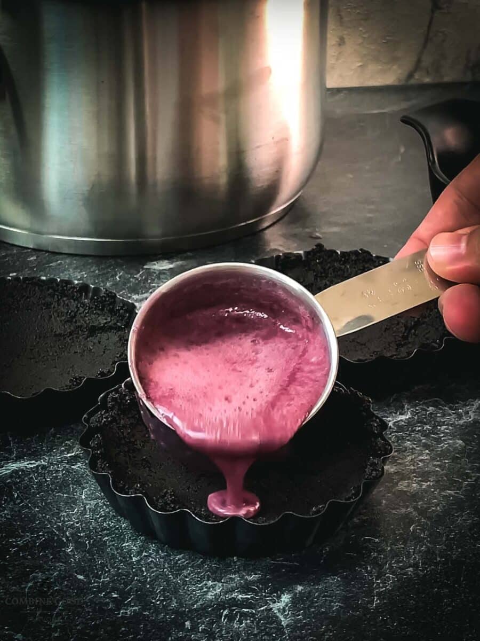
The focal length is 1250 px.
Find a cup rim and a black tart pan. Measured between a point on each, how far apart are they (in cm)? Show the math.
Cup rim: pixel (250, 270), depth ≈ 44.9 cm
Black tart pan: pixel (279, 484), depth ≈ 44.7 cm
Gap across the image ≈ 7.8 cm
Depth gap = 44.9 - 44.7 = 0.2 cm
Distance = √(gap across the image² + depth gap²) = √(7.8² + 0.2²) = 7.8 cm
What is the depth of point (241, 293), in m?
0.455
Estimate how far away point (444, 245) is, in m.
0.474
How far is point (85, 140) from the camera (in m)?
0.521
